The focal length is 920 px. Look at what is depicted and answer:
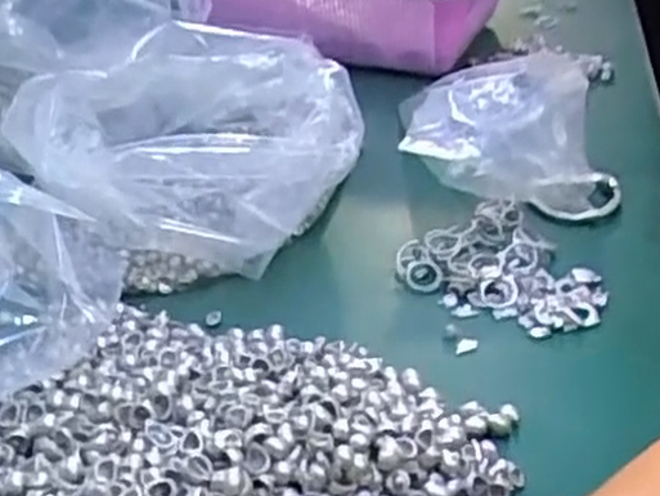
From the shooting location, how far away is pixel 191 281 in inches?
21.21

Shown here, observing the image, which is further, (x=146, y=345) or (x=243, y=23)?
(x=243, y=23)

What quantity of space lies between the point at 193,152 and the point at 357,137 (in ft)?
0.365

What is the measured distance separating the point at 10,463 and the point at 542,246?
324 millimetres

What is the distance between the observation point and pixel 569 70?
632mm

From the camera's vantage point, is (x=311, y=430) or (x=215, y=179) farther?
(x=215, y=179)

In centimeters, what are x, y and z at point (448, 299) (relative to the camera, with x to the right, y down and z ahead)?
(6.7, 2.9, 51.8)

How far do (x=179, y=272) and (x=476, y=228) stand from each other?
0.596ft

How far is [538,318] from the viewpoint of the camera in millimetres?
498

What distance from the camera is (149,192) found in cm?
50.4

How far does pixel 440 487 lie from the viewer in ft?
1.284

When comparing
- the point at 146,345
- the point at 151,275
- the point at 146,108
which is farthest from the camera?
the point at 146,108

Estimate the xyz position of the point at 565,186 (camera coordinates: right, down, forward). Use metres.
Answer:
(0.149, -0.039, 0.589)

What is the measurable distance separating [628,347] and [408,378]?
0.122m

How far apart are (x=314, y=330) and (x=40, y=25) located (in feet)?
1.144

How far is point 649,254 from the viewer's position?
55.1 cm

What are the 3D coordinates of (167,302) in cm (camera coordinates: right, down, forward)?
(-9.3, 3.1, 52.2)

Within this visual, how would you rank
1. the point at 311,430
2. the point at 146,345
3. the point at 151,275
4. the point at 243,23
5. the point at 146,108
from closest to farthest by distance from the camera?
the point at 311,430
the point at 146,345
the point at 151,275
the point at 146,108
the point at 243,23

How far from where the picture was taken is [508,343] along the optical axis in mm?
489

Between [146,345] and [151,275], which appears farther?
[151,275]

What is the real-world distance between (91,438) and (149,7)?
1.413 ft

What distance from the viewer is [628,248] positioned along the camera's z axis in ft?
1.828

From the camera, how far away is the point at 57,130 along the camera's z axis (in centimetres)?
53.1
